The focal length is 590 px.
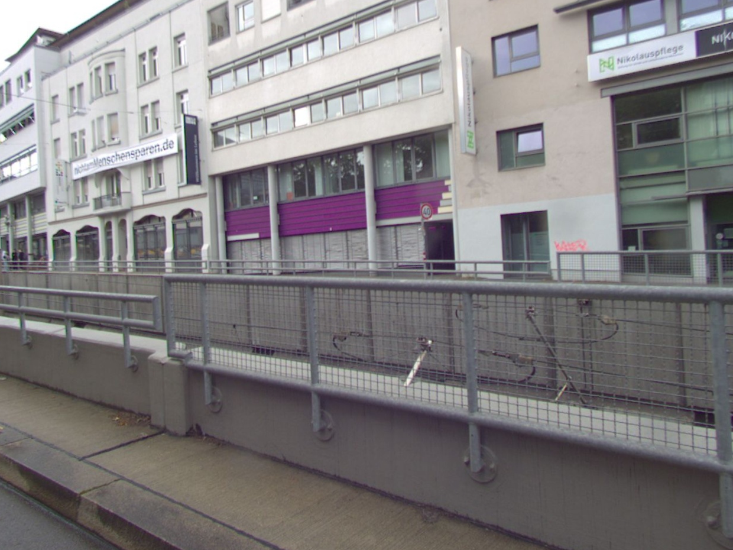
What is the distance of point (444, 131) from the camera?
2601 centimetres

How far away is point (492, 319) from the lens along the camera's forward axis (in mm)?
11445

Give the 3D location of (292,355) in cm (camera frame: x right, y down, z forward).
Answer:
(-188, 195, 1472)

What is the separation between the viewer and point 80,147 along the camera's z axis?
4252cm

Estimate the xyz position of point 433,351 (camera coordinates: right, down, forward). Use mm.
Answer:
(1329, 1504, 12204)

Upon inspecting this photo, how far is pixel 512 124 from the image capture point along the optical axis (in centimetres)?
2317

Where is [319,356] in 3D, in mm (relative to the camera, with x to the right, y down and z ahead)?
(-1148, 1900, 14193)

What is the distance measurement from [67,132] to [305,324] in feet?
124

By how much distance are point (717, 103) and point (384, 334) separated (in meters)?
14.7

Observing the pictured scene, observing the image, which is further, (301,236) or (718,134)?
(301,236)

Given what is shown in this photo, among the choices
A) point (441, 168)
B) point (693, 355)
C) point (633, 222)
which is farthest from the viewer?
point (441, 168)

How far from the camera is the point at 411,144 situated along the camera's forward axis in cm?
2674

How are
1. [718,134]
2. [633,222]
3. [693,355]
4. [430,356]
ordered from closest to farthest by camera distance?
[693,355]
[430,356]
[718,134]
[633,222]

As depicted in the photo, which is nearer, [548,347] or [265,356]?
[548,347]

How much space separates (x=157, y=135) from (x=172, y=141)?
77.7 inches

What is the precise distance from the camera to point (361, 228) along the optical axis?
28416 mm

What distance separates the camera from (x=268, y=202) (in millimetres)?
37350

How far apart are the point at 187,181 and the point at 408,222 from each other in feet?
46.2

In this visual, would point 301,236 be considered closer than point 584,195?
No

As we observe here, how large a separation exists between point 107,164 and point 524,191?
28695 millimetres

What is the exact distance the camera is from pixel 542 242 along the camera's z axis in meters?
23.5

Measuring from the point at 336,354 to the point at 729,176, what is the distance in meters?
14.6

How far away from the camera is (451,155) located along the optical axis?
24.9 m
